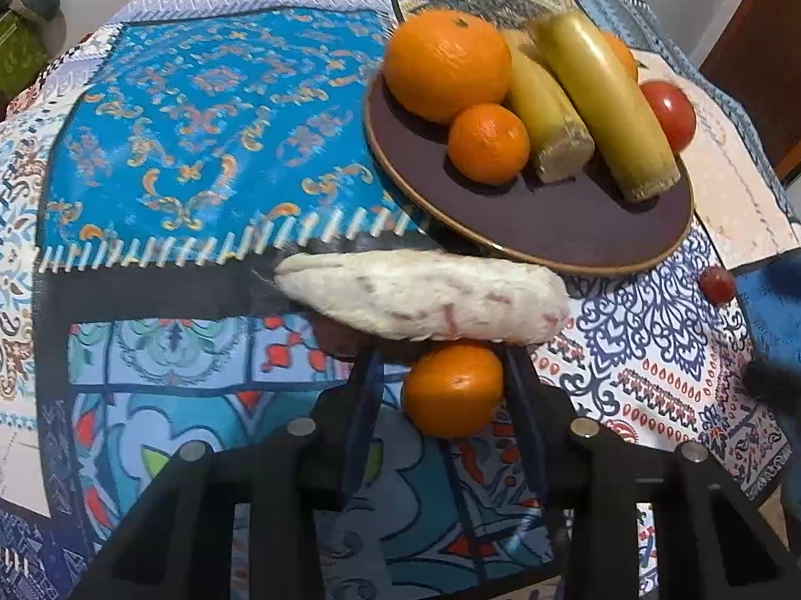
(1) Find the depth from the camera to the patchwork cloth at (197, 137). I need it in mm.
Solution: 157
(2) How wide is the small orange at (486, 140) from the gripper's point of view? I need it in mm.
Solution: 37
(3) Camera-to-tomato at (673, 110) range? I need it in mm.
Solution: 178
